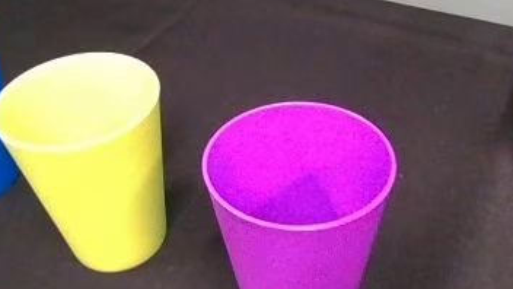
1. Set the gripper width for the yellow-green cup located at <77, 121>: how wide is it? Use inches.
2.2 inches.
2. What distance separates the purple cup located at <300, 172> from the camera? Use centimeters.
23.1 centimeters.
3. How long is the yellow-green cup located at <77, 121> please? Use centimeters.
9.1 centimeters.
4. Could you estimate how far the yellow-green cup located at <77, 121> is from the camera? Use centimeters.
25.7 centimeters.
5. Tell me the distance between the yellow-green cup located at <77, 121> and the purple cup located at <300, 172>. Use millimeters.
104 millimeters.
